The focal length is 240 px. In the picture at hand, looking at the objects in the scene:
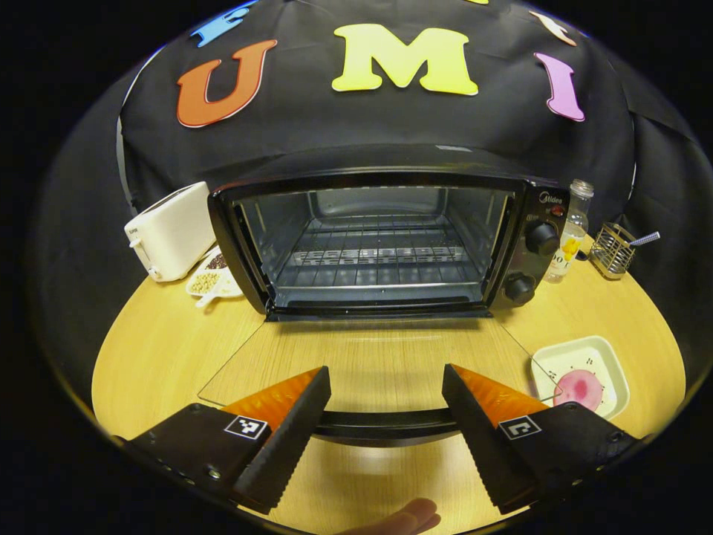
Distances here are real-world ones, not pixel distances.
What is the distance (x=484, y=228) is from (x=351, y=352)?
0.666 feet

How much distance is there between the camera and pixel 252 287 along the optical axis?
237 millimetres

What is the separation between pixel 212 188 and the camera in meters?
0.500

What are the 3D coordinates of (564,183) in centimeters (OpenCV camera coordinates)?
(56.6, -28.1, 43.0)

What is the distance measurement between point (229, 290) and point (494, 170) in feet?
1.220

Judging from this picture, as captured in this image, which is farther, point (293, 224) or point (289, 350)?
point (293, 224)

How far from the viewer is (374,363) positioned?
0.223 metres

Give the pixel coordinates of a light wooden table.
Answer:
(155, 357)

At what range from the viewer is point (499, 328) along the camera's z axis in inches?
9.17

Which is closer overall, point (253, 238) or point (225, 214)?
point (225, 214)

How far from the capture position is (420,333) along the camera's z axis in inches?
9.75

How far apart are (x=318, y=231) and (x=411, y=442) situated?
34.8 centimetres

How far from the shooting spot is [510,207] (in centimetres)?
15.8

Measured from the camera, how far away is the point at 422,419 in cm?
10.5

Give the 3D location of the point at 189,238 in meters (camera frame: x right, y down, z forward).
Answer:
(-0.342, -0.066, 0.390)

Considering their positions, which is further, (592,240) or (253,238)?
(592,240)

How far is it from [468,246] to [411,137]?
332mm

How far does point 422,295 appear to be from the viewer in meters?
0.247
